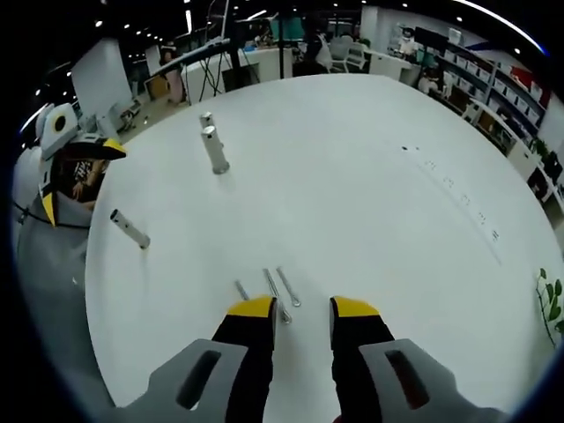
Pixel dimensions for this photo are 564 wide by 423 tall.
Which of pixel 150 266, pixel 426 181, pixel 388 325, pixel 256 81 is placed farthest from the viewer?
pixel 256 81

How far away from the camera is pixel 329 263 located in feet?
0.54

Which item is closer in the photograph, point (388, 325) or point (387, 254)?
point (388, 325)

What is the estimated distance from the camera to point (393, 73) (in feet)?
6.83

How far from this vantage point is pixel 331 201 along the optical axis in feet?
0.68

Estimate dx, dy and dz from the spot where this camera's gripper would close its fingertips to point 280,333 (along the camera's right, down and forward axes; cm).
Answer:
(-1.4, 3.3, 0.6)

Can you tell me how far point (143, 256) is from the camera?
0.17 meters

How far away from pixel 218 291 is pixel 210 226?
7.3 centimetres

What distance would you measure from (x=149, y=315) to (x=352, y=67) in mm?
3658

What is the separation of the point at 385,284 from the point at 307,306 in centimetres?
7.5

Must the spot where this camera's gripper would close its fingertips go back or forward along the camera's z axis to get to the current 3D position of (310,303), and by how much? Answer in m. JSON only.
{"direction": "forward", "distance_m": 0.021}

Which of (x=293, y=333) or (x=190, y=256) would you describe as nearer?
(x=293, y=333)

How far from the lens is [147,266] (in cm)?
16.2

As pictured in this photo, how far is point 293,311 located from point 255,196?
132 millimetres

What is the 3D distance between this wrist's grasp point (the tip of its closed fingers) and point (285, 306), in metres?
0.03

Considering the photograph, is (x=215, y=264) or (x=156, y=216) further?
(x=156, y=216)

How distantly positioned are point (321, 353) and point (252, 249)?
0.374 ft

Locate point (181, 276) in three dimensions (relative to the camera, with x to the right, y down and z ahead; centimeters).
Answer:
(-11.2, 6.0, 15.9)

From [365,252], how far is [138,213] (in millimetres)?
301

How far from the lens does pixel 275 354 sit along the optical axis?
0.397ft

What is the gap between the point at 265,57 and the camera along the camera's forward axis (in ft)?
4.51

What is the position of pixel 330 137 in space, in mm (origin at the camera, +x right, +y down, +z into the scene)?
(60, -130, 283)

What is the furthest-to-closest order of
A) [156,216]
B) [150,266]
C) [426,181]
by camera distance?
[426,181], [156,216], [150,266]

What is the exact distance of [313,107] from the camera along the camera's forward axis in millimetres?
357

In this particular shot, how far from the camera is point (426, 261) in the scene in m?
0.16

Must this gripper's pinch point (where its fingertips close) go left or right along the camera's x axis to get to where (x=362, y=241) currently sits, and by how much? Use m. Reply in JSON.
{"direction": "right", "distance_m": 0.065}

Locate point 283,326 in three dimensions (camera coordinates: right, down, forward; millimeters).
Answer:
(-8, 90, 135)
